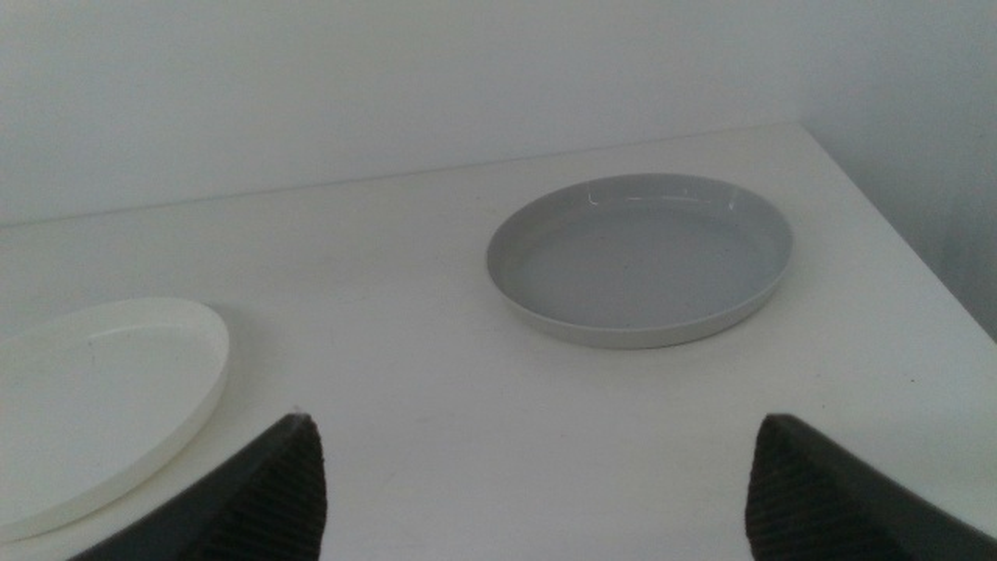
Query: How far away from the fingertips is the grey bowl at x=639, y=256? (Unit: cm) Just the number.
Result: 34.7
